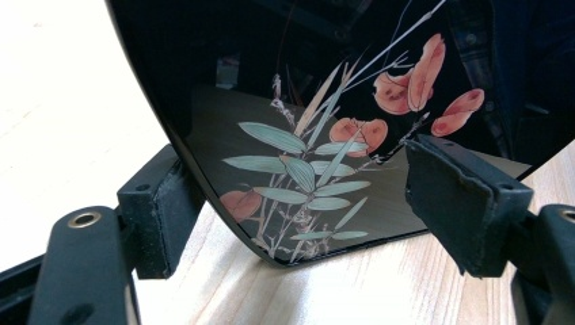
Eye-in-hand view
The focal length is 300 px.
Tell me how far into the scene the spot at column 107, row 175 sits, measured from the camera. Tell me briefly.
The spot at column 107, row 175 sits about 13 cm away.
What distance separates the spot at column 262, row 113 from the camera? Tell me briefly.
Looks like 6 cm.
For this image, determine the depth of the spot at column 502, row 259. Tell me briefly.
7 cm or so.
